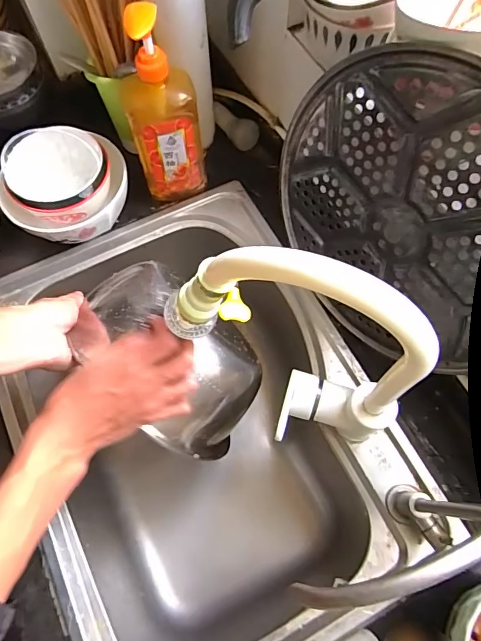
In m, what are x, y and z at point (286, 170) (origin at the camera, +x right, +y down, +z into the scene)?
(0.056, -0.185, 0.529)

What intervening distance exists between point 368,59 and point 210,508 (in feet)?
2.055

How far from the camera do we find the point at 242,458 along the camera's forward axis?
71.6cm

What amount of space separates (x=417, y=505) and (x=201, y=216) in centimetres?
47.1

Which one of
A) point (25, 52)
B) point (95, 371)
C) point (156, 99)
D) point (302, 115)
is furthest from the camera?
point (25, 52)

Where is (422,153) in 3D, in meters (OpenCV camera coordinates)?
(0.160, -0.147, 0.377)

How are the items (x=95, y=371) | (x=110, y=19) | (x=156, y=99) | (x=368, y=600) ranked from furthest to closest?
(x=110, y=19)
(x=156, y=99)
(x=95, y=371)
(x=368, y=600)

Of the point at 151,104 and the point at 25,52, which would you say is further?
the point at 25,52

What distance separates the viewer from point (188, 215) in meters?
0.649

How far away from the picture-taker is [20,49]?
67.7 cm

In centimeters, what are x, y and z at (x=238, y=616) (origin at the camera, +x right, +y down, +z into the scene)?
(-0.3, 39.1, 56.7)

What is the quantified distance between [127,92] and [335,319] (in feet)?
1.297

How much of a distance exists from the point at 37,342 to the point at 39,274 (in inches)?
10.65

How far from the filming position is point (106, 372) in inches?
14.55

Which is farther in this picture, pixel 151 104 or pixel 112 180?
pixel 112 180

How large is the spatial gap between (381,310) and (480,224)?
0.196 meters

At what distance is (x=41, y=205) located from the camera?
22.06 inches

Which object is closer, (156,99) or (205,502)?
(156,99)

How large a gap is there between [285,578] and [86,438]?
0.387 meters

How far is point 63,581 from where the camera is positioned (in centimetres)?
46.6

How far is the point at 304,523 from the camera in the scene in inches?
25.20

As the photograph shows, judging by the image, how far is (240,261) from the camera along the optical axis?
0.875 ft

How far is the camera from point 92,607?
0.465m
